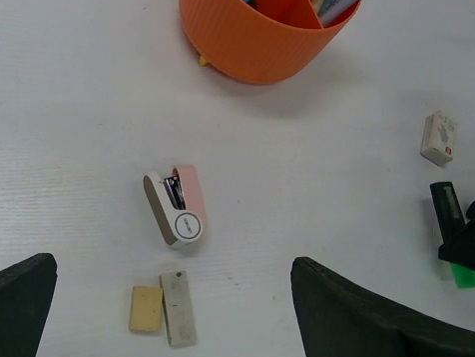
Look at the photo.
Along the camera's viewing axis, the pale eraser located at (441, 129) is 16.8 in out.
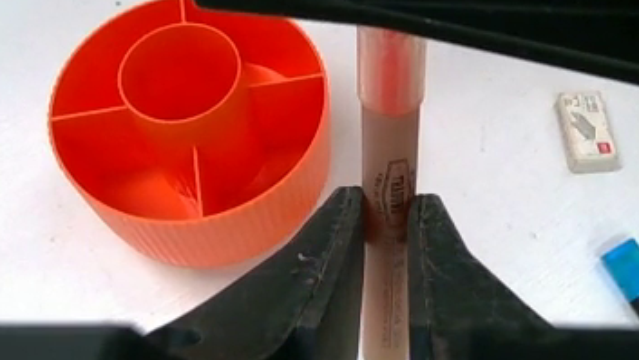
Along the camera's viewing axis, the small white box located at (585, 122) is 18.9 in out.
